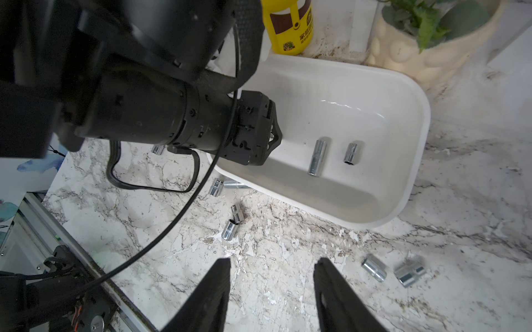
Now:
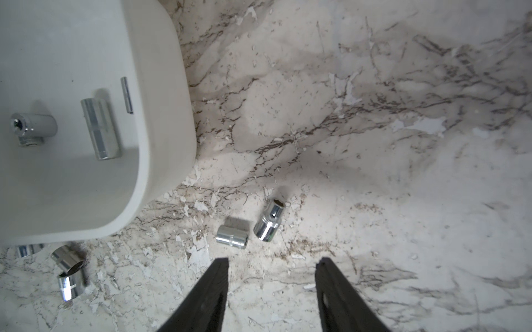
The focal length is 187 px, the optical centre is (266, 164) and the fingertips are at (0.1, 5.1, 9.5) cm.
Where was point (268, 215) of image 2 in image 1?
[414, 270]
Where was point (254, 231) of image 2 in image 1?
[396, 275]
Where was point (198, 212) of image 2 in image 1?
[349, 238]
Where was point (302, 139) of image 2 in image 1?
[452, 236]
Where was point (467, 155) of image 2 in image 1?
out of view
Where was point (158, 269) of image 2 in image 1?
[295, 258]
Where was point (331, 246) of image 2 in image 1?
[445, 320]
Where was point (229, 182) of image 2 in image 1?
[384, 233]
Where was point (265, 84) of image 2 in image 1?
[438, 192]
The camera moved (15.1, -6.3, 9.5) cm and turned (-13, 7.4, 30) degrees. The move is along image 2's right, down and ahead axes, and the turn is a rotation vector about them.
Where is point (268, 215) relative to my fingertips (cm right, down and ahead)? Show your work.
Match in image 1: (414, 270)
Lens distortion: small
With the camera's turn undone = (414, 270) rotated by (13, -7.4, -30) degrees = (391, 147)
Parallax in x = 391 - 268 = 123 px
Pixels from centre = 391 - 266 = 125 px
Depth = (focal length × move right - pixels from centre × move ahead) / parallax = (187 × 15.1 - 125 × 9.5) / 123 = (2823.7 - 1187.5) / 123 = 1636.2 / 123 = 13.3 cm
Right of the camera ≈ 0.2 cm
Down from the camera ≈ 3.4 cm
From the fingertips = (right, down, depth) - fingertips = (0.2, 3.4, 13.3) - (0.1, 5.1, 9.5) = (0.1, -1.7, 3.8) cm
Between the fingers? no
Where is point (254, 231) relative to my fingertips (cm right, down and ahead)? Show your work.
Match in image 1: (396, 275)
Lens distortion: small
With the camera's turn undone = (396, 275) rotated by (13, -7.4, -30) degrees = (379, 158)
Parallax in x = 379 - 254 = 125 px
Pixels from centre = 379 - 266 = 113 px
Depth = (focal length × move right - pixels from centre × move ahead) / parallax = (187 × 15.1 - 113 × 9.5) / 125 = (2823.7 - 1073.5) / 125 = 1750.2 / 125 = 14.0 cm
Right of the camera ≈ -0.9 cm
Down from the camera ≈ 4.6 cm
From the fingertips = (right, down, depth) - fingertips = (-0.9, 4.6, 14.0) - (0.1, 5.1, 9.5) = (-1.0, -0.5, 4.5) cm
Between the fingers? no
